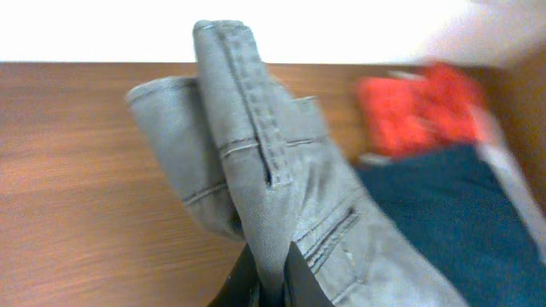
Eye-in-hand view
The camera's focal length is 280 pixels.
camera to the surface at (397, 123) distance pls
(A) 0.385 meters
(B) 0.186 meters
A
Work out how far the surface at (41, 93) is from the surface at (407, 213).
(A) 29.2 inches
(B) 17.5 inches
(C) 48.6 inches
B
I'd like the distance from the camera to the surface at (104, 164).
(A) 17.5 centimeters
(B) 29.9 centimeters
B
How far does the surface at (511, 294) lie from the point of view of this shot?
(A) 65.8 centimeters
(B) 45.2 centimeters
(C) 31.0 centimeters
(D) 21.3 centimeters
C
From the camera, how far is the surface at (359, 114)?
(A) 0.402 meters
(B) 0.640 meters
A
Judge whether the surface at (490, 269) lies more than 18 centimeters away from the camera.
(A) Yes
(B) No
A
